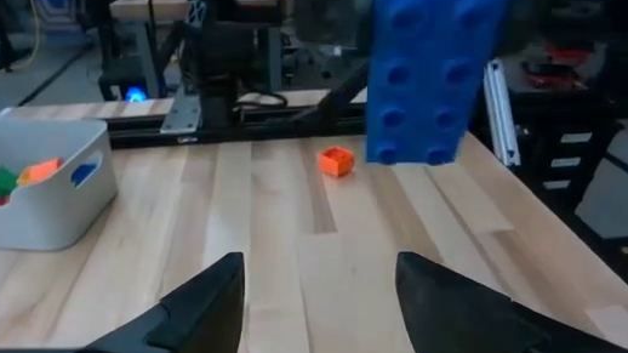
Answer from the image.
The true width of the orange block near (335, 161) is 43 mm.
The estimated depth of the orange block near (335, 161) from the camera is 469 mm.
